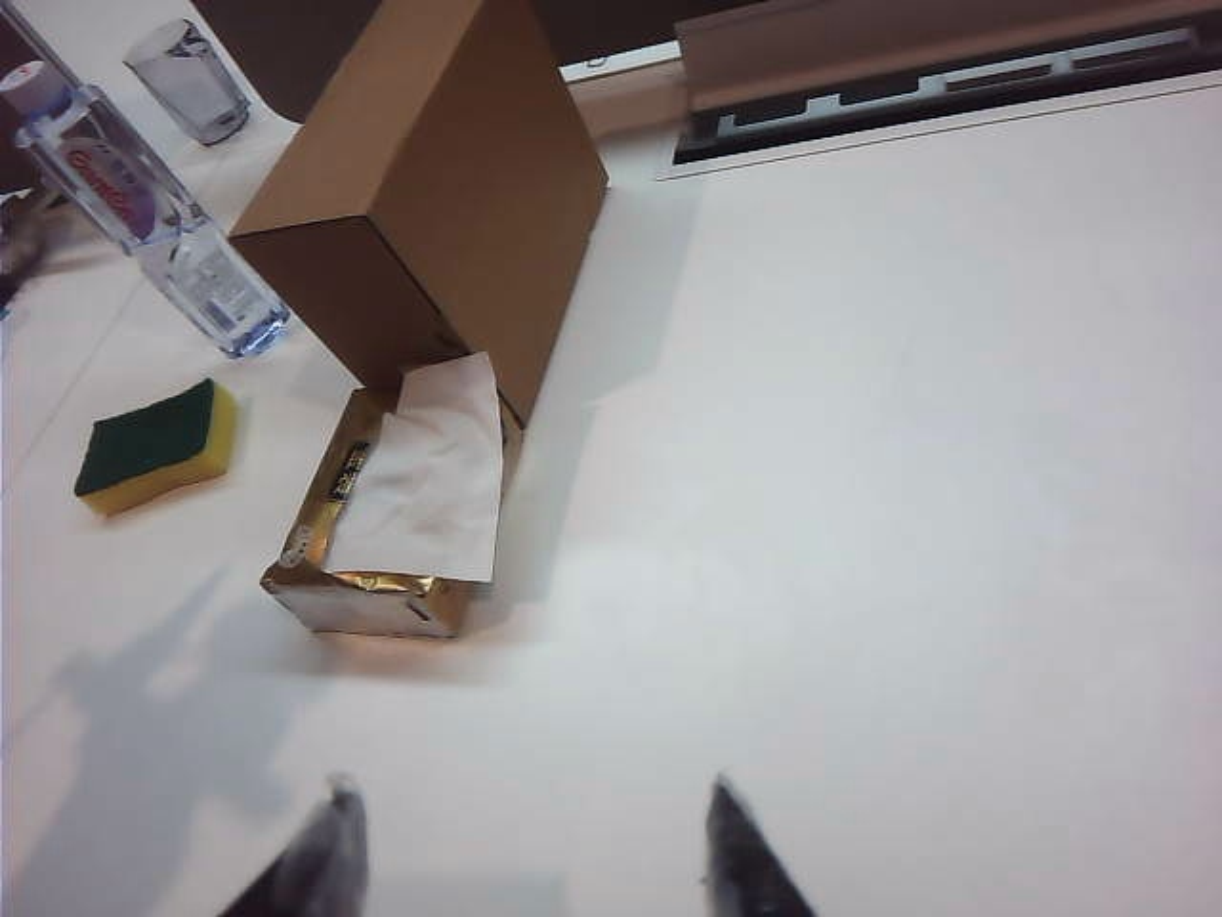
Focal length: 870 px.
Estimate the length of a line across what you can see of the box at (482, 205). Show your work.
True size: about 20.7 cm
Endpoints: (293, 142), (586, 240)
Size in pixels = sqrt((586 - 293)^2 + (240 - 142)^2) = 309 px
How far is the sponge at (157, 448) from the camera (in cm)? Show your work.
True size: about 11.7 cm
Endpoints: (76, 480), (236, 418)
Size in pixels = sqrt((236 - 76)^2 + (480 - 418)^2) = 172 px
Depth = focal length * true size / size in pixels = 870 * 11.7 / 172 = 59.2 cm
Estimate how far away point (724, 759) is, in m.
0.386
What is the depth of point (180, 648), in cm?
53.1
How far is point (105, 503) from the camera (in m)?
0.618
